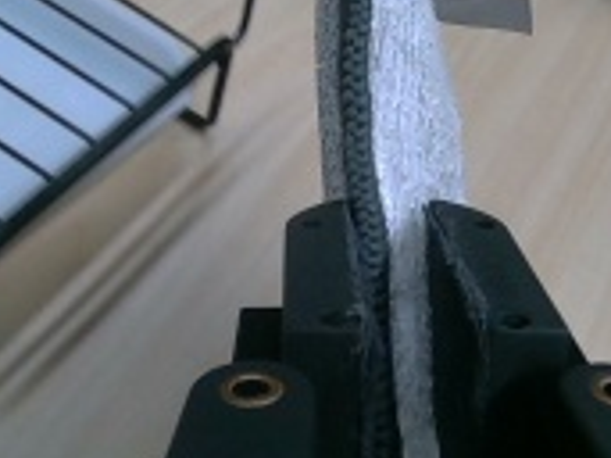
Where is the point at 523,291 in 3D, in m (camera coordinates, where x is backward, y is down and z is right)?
(-0.082, 0.007, 0.023)

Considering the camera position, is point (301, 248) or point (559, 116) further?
point (559, 116)

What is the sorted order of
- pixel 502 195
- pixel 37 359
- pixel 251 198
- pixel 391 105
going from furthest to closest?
pixel 502 195, pixel 251 198, pixel 37 359, pixel 391 105

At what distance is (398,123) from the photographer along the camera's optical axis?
11.9 cm

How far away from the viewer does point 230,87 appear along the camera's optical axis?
28.9 cm

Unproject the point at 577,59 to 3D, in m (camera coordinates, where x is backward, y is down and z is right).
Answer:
(-0.355, -0.079, 0.126)

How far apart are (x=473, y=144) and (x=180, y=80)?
0.129 metres

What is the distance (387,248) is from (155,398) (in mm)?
128

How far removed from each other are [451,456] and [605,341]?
0.195 meters

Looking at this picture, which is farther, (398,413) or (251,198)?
(251,198)

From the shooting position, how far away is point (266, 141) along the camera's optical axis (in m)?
0.277

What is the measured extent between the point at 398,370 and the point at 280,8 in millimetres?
256

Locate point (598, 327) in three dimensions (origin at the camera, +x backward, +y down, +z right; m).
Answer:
(-0.263, 0.034, 0.100)

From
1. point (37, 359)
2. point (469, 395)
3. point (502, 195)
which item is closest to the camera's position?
point (469, 395)

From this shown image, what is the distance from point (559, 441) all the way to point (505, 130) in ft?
0.843

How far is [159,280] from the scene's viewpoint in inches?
9.18

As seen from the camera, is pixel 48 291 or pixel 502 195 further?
pixel 502 195

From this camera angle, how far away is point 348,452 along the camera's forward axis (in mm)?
80

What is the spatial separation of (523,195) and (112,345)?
0.531 ft

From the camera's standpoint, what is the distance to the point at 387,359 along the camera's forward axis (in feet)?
0.305

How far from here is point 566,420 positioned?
6.8 centimetres

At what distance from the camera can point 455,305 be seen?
8.7 centimetres

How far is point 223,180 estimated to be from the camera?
0.858 feet
